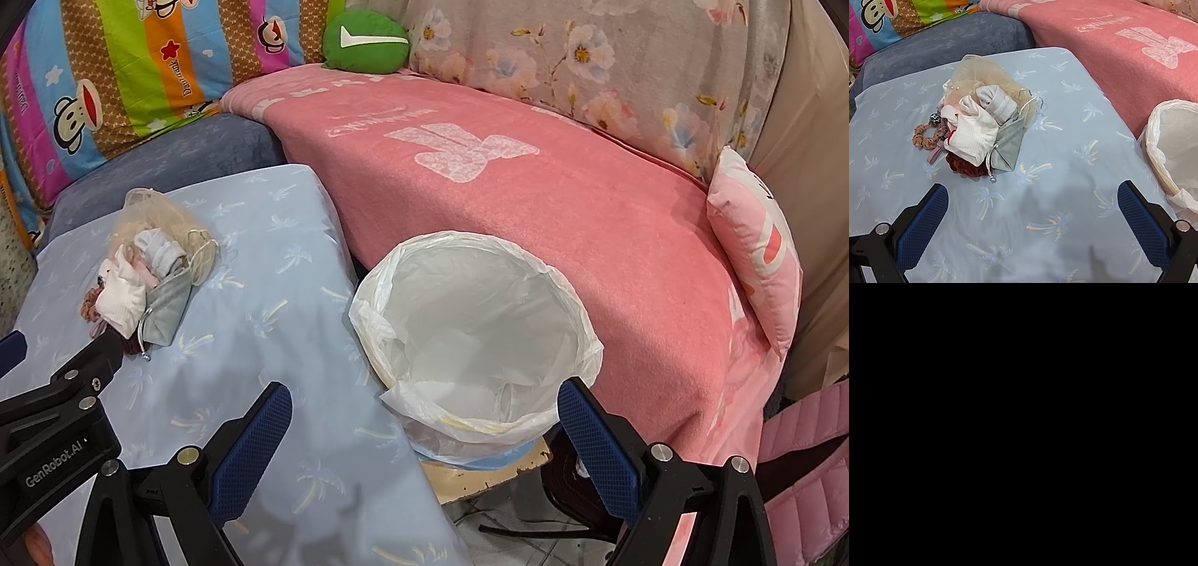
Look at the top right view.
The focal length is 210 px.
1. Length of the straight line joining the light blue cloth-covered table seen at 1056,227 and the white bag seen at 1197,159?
40.0 cm
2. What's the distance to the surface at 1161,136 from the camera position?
40.0 cm
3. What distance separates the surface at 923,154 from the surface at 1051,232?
25.1 cm
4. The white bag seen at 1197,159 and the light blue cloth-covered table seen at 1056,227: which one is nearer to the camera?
the light blue cloth-covered table
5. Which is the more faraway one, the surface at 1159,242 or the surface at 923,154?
the surface at 923,154
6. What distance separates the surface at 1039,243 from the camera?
23.6 cm
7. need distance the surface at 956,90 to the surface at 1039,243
25.9 cm
